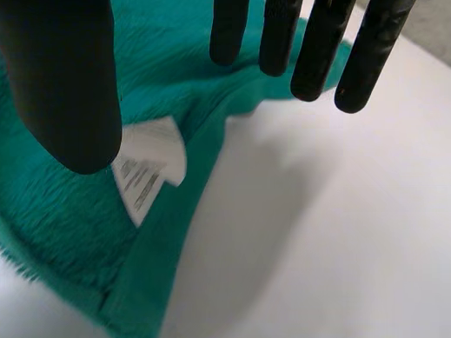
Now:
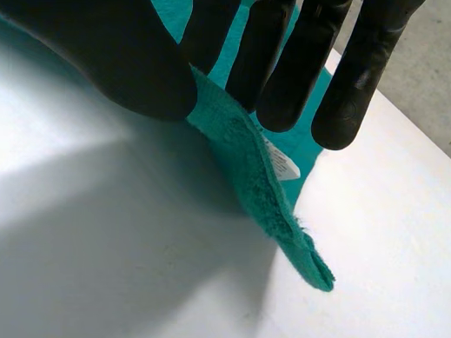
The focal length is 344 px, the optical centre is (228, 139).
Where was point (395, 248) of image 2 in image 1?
[446, 233]
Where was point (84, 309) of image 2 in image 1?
out of view
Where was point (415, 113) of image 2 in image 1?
out of view
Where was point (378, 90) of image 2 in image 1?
[417, 46]
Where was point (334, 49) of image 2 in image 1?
[360, 9]
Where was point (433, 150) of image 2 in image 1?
out of view
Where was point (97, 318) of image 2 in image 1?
out of view
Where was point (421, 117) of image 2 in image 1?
out of view
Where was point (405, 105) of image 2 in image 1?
out of view
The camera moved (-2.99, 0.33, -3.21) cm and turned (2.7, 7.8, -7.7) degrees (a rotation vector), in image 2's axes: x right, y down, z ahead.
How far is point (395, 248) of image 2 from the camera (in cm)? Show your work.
Same point in image 1: (446, 233)
Lens distortion: small
With the camera's turn undone = (446, 233) rotated by (-2.7, -7.8, 7.7) degrees = (374, 267)
Parallax in x = 374 - 395 = -21 px
Pixels from centre = 374 - 228 = 146 px
Depth = (focal length × move right - pixels from centre × move ahead) / parallax = (344 × (-2.99) - 146 × (-3.21)) / (-21) = (-1028.56 - (-468.66)) / (-21) = -559.9 / (-21) = 26.7 cm
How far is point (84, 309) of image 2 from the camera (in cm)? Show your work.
Same point in image 1: out of view, so can't triangulate
Depth ≈ 12.4 cm
